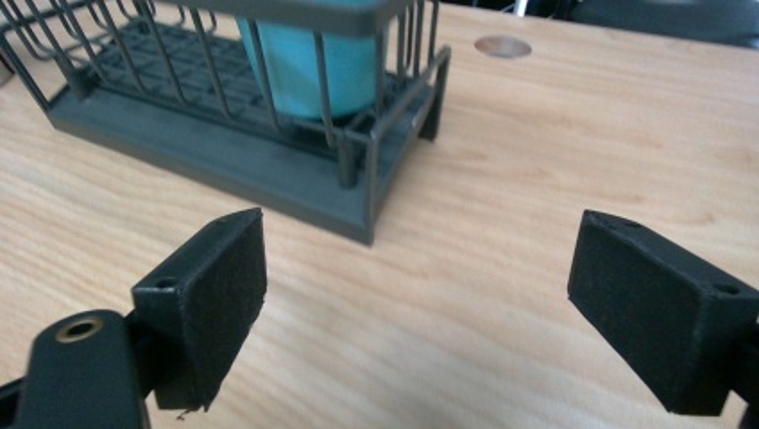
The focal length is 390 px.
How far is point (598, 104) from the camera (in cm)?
27.3
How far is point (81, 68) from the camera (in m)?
0.24
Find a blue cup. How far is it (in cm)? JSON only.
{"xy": [289, 45], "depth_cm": 14.5}
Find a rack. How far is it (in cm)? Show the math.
Position in the image: (162, 97)
Endpoints: (52, 121), (439, 121)
Span in the image = 439 - 52 = 387 px
True span ~ 23.9 cm
Distance = focal length * true span / span in the image = 390 * 23.9 / 387 = 24.1 cm
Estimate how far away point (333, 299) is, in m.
0.16
